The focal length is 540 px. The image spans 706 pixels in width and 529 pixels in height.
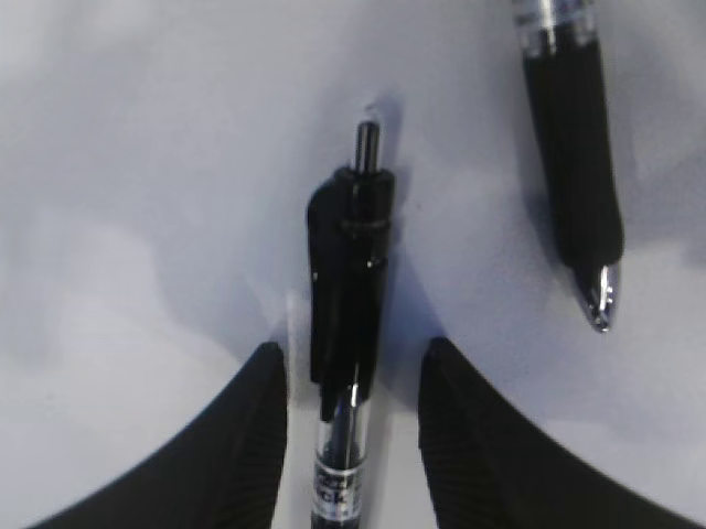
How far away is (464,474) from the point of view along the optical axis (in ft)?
0.274

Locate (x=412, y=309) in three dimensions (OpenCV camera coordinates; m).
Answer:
(0.012, 0.014, 0.114)

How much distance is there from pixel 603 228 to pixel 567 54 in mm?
30

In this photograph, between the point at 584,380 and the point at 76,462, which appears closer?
the point at 584,380

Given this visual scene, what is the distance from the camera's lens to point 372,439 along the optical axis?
0.422 ft

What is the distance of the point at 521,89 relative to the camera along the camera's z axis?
95mm

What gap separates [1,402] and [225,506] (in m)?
0.098

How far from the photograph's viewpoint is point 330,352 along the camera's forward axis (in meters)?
0.110

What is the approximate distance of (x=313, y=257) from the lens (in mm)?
102

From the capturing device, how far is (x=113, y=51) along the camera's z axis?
9.9 cm

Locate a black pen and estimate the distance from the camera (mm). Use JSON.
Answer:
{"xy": [351, 332], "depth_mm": 108}

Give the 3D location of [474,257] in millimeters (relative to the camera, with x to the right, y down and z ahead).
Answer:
(24, 3, 108)

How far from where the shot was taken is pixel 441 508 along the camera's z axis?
101 millimetres

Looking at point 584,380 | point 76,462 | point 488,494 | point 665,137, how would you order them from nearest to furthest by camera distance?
1. point 488,494
2. point 665,137
3. point 584,380
4. point 76,462

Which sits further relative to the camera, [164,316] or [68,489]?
[68,489]

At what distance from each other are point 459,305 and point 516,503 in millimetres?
52

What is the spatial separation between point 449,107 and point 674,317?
0.205 ft

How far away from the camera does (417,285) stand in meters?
0.112
